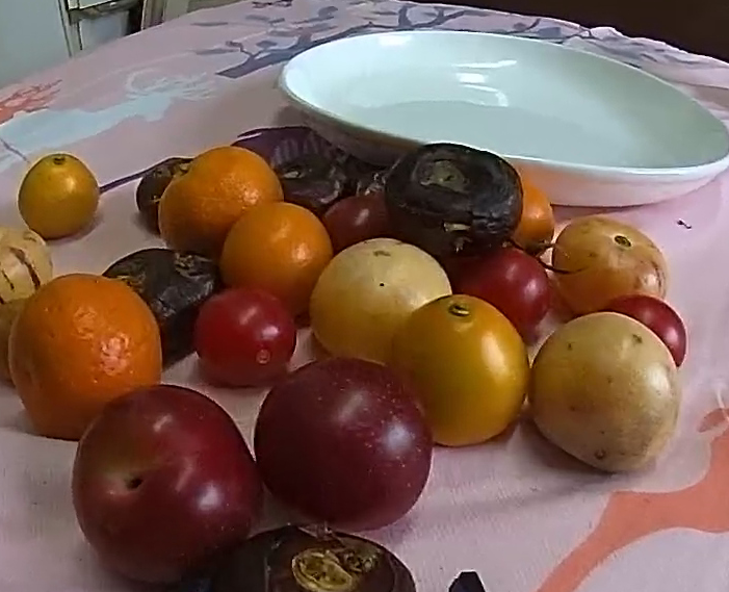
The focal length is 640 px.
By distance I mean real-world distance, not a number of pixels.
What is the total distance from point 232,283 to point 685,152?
0.269 metres

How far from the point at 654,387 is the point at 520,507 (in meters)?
0.044

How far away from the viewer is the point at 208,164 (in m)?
0.223

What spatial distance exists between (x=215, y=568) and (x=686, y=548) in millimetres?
110

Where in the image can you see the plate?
[643, 168]

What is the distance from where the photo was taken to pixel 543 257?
234 millimetres

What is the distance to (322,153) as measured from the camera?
0.335 metres

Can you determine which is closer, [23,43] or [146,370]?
[146,370]

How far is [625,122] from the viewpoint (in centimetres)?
38.2

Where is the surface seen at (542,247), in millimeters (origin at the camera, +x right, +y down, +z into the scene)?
(65, -20, 232)

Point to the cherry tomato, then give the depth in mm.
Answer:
[244,334], 175 mm

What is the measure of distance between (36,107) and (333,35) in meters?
0.289

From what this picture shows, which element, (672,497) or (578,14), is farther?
(578,14)

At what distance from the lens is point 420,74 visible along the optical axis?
0.430 m

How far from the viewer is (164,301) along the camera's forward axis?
0.622ft

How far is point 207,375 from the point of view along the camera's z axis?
0.186 metres

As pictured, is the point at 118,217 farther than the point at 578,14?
No

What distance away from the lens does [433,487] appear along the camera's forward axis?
151 mm

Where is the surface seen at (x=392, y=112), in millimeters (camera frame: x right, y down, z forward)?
(17, -111, 377)
